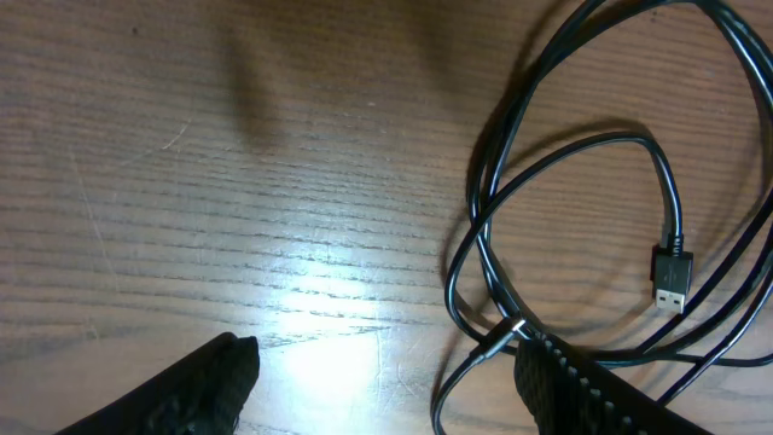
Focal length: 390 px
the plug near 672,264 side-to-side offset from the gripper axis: 14.0 cm right
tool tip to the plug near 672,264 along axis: 9.2 cm
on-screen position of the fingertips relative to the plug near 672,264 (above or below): below
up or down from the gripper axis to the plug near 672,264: down
